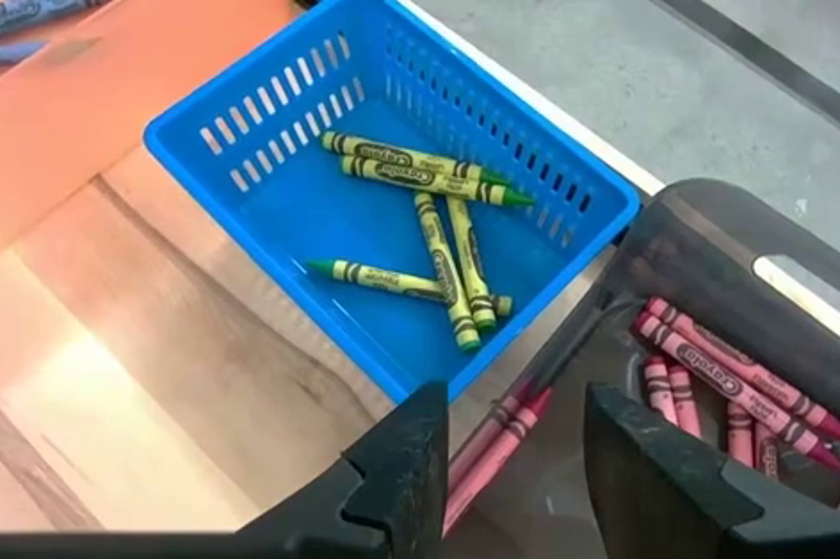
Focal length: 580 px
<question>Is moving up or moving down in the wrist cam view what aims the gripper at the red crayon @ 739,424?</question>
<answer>Down</answer>
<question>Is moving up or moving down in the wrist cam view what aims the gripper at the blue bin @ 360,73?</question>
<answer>Up</answer>
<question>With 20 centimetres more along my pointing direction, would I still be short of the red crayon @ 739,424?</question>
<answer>No</answer>
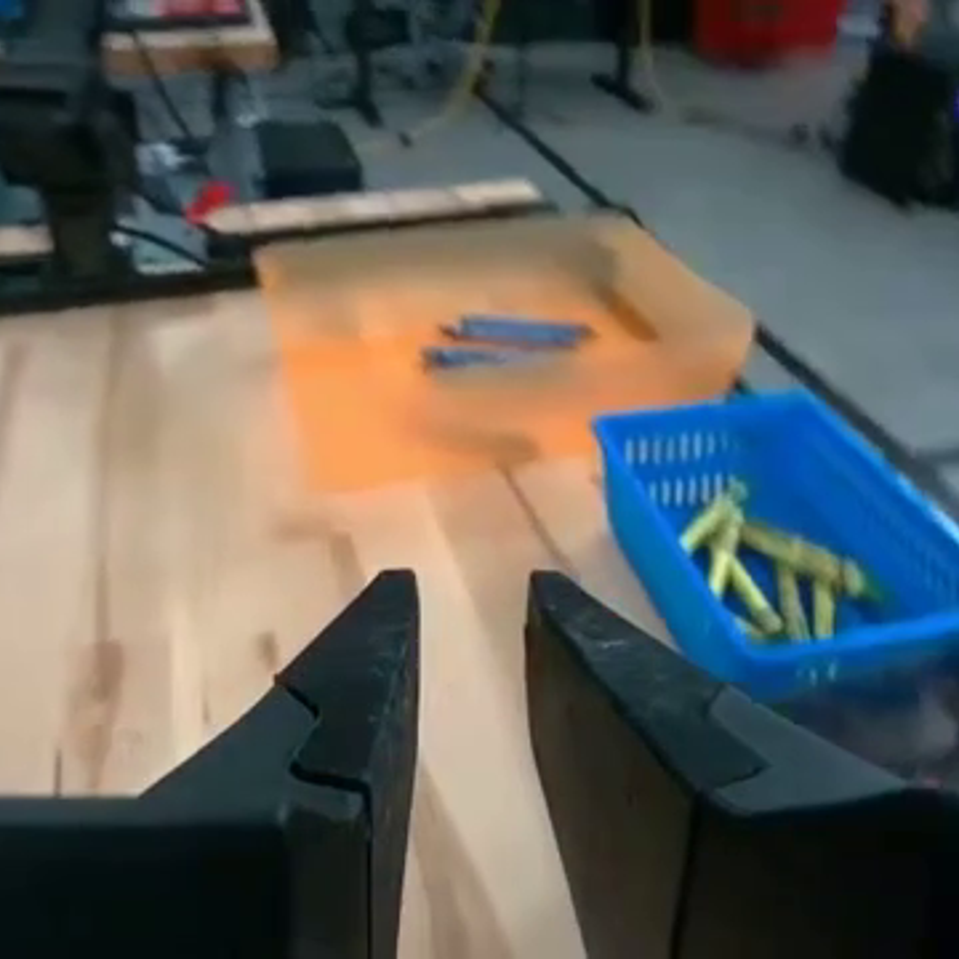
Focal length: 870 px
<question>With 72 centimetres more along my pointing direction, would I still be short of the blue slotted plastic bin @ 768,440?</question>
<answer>No</answer>
